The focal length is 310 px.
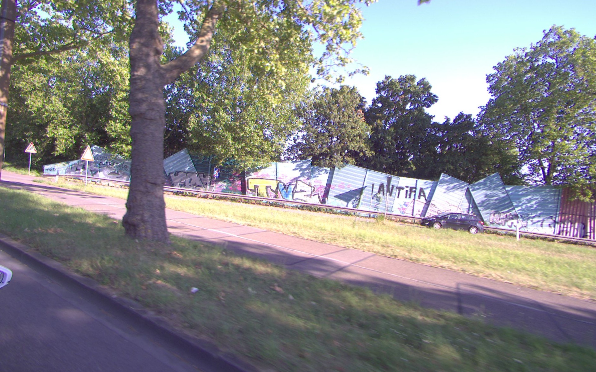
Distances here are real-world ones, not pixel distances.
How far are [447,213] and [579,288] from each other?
21791 millimetres

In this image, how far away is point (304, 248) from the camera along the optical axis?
848cm

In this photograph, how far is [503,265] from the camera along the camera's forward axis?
374 inches

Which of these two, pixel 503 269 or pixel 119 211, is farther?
pixel 119 211

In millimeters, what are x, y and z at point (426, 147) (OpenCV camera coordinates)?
(13944, -4929, 33663)

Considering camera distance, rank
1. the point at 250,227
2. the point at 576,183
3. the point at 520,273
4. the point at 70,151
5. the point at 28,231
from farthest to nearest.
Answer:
the point at 70,151
the point at 576,183
the point at 250,227
the point at 520,273
the point at 28,231

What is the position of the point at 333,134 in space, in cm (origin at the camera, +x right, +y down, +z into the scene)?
(349, -591, 3157)

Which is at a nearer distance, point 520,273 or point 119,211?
point 520,273

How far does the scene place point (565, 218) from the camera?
2760 centimetres

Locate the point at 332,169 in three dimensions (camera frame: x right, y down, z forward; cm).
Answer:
(320, -233, 2921)

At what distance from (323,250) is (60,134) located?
109 ft

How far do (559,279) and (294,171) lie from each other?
2277cm

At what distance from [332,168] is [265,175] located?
7.44 meters

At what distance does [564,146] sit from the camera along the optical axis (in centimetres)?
2475

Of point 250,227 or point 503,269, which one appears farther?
point 250,227

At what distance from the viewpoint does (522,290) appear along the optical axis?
6612mm

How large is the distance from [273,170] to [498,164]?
24.1 meters

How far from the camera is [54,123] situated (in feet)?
117

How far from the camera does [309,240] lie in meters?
9.92

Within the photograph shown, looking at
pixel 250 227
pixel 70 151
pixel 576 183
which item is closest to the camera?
pixel 250 227

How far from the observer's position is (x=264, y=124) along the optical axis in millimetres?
27947

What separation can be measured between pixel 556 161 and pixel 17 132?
57.7 m

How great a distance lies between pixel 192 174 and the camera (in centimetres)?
3020
